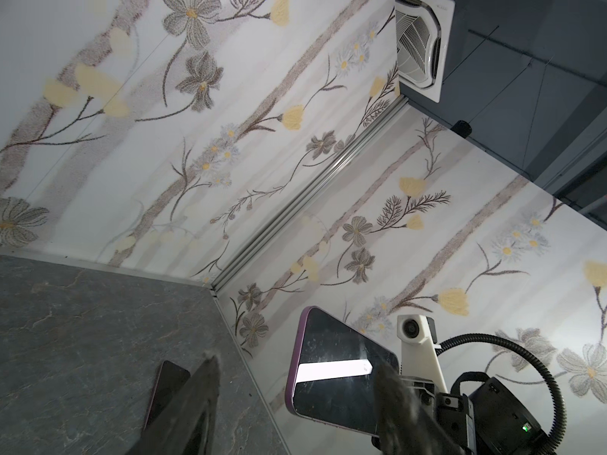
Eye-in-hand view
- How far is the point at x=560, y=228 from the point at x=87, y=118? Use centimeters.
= 107.9
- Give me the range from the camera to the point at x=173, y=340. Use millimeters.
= 601
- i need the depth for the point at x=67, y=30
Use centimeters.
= 34.4
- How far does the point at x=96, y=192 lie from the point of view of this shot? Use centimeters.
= 50.5
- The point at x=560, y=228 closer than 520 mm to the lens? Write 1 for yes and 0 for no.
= 0
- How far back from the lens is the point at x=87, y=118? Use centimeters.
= 42.1
